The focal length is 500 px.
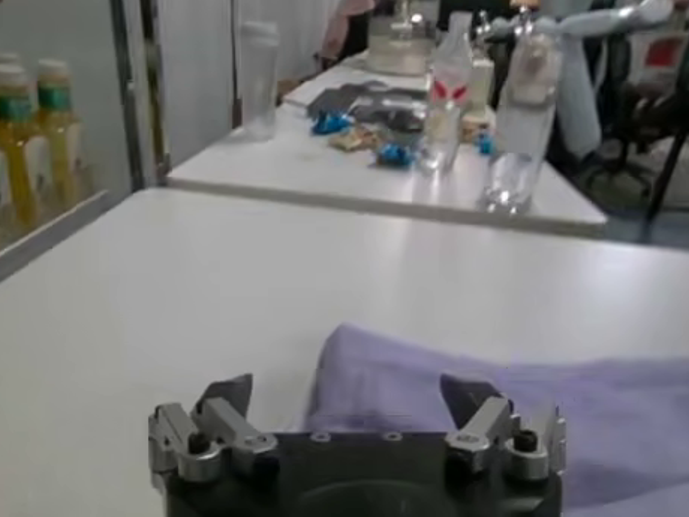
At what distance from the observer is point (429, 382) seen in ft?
1.022

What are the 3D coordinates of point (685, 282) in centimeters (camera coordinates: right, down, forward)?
(33.5, 2.4, 50.1)

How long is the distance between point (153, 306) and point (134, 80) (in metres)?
1.742

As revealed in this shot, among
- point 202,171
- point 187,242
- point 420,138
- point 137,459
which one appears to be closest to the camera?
point 137,459

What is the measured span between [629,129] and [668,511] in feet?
12.295

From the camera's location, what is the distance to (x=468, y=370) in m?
0.336

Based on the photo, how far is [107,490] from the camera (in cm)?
23.7

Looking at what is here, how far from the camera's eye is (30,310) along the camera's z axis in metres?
0.363

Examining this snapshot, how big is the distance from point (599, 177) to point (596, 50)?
88.5 cm

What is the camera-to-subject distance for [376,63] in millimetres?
2068

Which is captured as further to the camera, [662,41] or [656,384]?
[662,41]

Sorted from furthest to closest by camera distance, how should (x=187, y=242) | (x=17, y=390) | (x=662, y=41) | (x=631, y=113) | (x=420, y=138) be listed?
(x=662, y=41) > (x=631, y=113) > (x=420, y=138) > (x=187, y=242) > (x=17, y=390)

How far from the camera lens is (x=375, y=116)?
1034 millimetres

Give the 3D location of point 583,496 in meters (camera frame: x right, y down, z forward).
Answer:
(0.121, 0.121, 0.254)

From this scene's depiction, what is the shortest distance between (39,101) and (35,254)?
0.666ft

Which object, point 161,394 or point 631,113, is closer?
point 161,394

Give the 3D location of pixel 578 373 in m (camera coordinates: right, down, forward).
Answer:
(0.159, 0.078, 0.342)

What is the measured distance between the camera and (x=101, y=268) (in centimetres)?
42.8

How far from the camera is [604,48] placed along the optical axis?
3442 mm

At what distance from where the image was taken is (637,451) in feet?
0.891

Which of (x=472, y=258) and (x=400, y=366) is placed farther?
(x=472, y=258)

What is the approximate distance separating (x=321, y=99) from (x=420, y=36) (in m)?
1.021

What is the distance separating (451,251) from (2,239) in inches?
20.44
